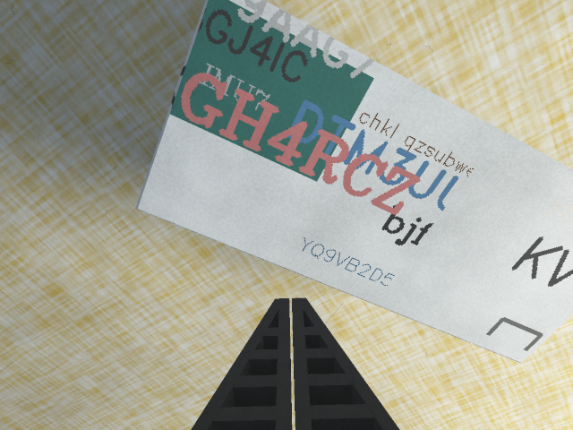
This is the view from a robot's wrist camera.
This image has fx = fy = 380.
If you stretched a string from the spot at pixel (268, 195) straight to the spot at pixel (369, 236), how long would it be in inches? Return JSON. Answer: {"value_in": 1.4}
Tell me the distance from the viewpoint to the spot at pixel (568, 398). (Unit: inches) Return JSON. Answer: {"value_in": 9.2}
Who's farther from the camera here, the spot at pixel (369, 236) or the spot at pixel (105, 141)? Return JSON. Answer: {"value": "spot at pixel (105, 141)"}
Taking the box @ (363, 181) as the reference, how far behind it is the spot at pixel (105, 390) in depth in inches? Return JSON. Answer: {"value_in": 4.6}
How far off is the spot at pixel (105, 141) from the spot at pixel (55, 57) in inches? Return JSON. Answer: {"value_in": 1.4}
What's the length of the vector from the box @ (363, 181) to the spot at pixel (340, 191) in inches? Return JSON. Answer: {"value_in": 0.3}
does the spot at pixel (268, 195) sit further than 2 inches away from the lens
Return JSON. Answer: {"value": true}
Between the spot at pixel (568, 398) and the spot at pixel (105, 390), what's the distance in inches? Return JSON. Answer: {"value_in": 11.3}
